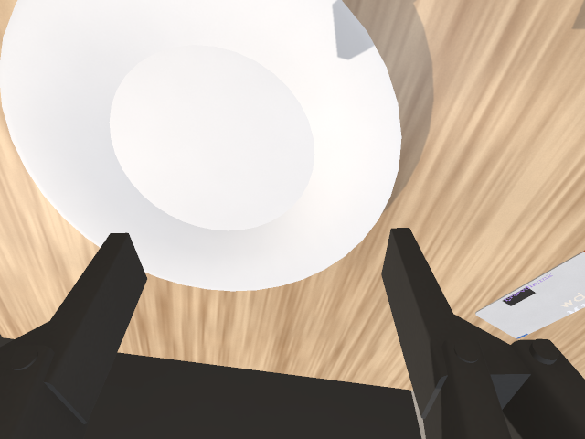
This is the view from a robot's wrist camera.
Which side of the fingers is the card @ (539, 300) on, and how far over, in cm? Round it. 18 centimetres right
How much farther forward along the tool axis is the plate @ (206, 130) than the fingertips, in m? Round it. 0.09 metres
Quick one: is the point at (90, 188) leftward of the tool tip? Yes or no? yes
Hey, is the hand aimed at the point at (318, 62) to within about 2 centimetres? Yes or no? no
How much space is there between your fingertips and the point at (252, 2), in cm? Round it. 9 centimetres
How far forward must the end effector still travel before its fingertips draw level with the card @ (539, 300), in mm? 79 millimetres
